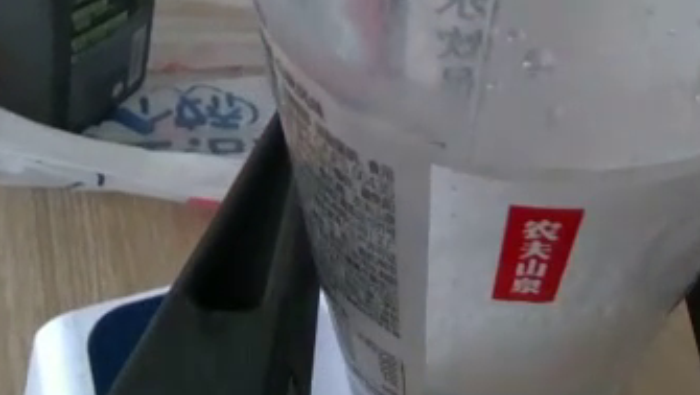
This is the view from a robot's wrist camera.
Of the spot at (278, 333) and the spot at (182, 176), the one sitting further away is the spot at (182, 176).
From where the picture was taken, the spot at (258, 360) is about 7.8 cm away.
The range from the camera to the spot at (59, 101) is 29.4 cm.
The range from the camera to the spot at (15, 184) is 29.4 cm.
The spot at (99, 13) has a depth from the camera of 28.0 cm.
